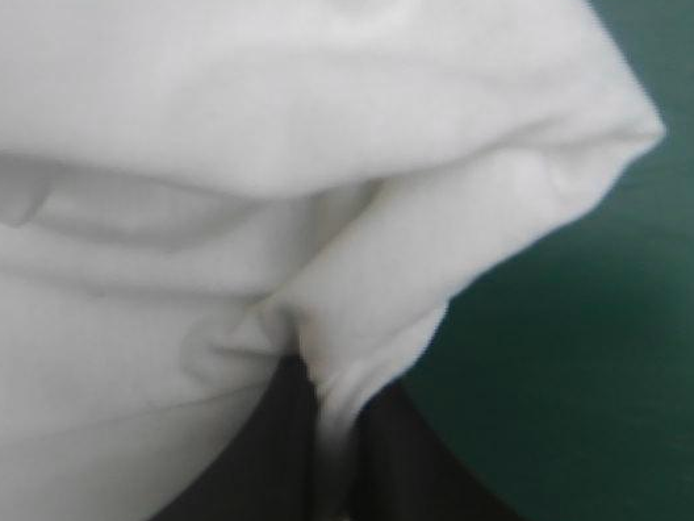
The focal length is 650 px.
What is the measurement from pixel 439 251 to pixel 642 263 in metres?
0.04

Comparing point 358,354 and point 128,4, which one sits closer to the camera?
point 128,4

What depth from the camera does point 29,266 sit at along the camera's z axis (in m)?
0.11

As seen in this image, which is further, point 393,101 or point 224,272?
point 224,272

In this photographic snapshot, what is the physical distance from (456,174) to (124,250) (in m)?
0.06

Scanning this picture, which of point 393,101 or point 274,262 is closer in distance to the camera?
point 393,101

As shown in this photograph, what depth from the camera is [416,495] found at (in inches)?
3.01

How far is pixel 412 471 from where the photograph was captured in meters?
0.08

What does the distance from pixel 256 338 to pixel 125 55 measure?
0.05 meters

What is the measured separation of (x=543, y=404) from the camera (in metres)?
0.12

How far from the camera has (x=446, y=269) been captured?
0.315 feet

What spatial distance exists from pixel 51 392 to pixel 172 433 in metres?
0.02

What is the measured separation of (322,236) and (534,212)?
33mm

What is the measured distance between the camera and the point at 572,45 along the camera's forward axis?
3.39 inches

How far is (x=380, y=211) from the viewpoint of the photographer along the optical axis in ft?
0.32

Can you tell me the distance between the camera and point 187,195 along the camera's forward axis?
0.10m

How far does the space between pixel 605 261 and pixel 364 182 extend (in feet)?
0.15

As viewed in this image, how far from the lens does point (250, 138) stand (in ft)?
0.26

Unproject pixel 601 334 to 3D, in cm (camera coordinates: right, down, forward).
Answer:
(4.4, 1.3, 11.6)

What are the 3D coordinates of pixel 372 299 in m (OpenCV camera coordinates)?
(0.004, 0.006, 0.099)

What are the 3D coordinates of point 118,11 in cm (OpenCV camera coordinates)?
(-2.7, -2.9, 7.5)
